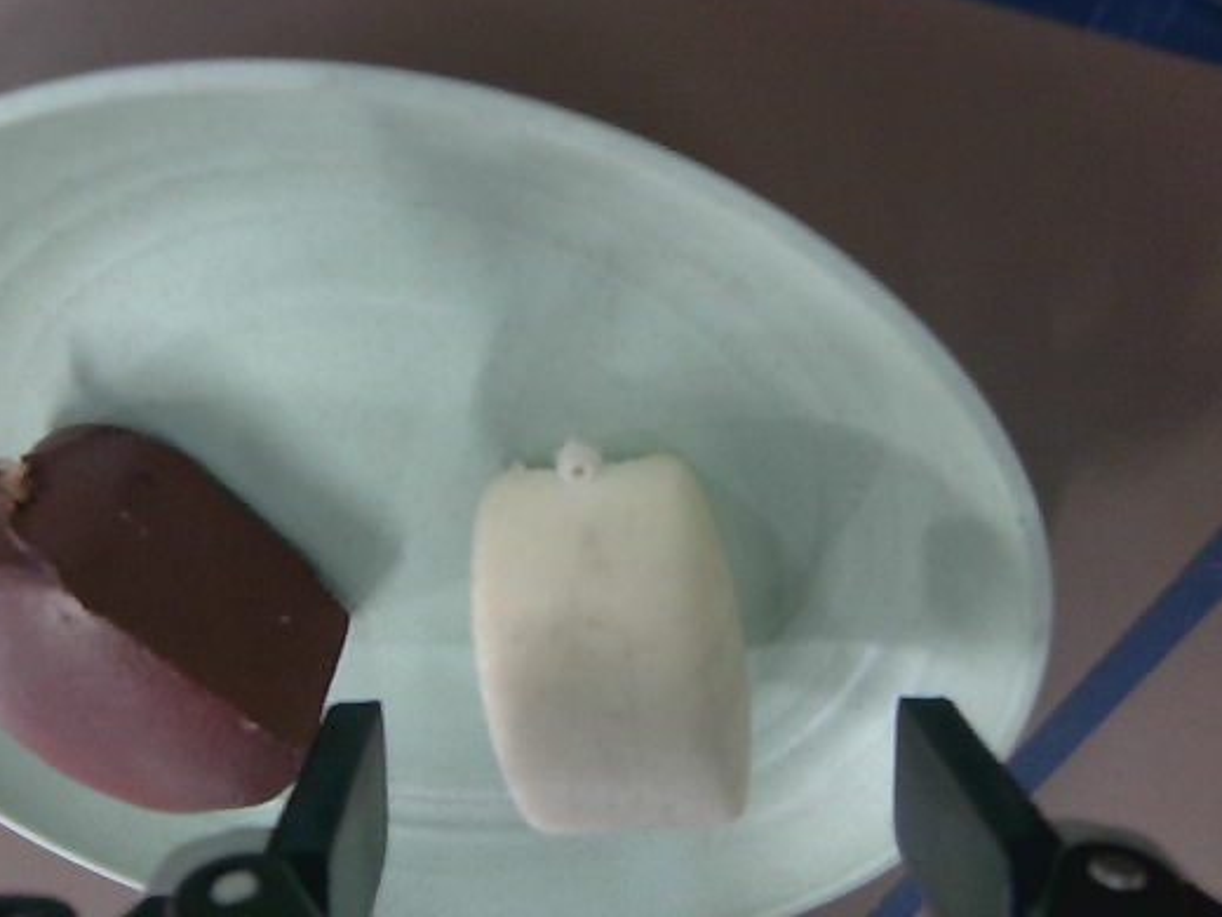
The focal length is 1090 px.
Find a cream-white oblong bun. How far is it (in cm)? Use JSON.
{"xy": [605, 605], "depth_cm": 14.8}
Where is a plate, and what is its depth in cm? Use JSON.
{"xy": [365, 283], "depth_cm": 15.4}
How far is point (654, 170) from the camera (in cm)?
11.2
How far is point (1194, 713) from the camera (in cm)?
20.0
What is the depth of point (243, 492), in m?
0.18
